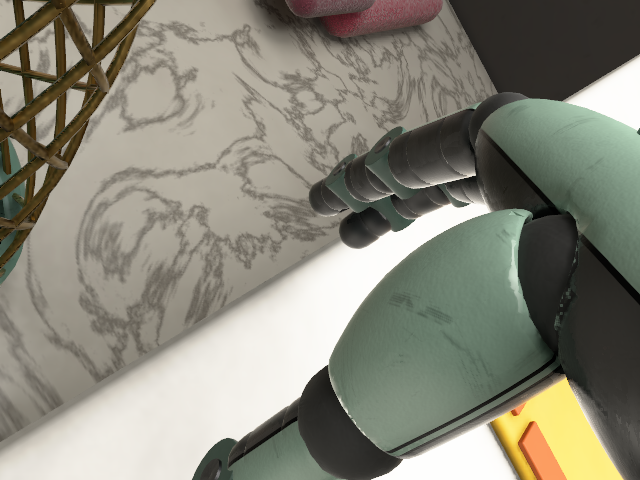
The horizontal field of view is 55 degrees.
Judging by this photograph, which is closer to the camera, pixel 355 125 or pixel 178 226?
pixel 178 226

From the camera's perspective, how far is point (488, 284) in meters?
0.076

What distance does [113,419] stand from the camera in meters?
0.168

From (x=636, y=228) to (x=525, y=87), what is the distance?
2.384m

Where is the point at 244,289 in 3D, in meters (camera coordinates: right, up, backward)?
(-0.146, -0.096, -1.190)

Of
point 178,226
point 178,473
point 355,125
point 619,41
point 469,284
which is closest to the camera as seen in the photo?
point 469,284

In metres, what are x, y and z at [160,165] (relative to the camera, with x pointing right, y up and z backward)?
(-0.301, 0.141, -1.157)

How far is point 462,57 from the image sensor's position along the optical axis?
2.231 metres

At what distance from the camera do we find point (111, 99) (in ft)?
3.721

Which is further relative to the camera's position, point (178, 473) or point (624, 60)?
point (624, 60)

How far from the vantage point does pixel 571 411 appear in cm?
32.0

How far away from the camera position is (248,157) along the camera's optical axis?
132.1 centimetres

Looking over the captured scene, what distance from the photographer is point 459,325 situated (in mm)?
77

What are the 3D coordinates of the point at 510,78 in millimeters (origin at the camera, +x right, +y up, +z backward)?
(711, 602, -2288)

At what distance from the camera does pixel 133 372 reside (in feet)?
0.605

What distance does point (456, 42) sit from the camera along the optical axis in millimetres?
2240

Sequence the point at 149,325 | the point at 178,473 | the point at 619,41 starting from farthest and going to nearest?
1. the point at 619,41
2. the point at 149,325
3. the point at 178,473

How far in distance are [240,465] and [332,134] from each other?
1.479m

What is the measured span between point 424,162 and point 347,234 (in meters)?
0.055

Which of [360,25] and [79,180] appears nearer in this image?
[79,180]

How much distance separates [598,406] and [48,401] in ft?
3.093

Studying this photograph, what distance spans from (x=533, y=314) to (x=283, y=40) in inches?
61.52

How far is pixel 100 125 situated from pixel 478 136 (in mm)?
1091
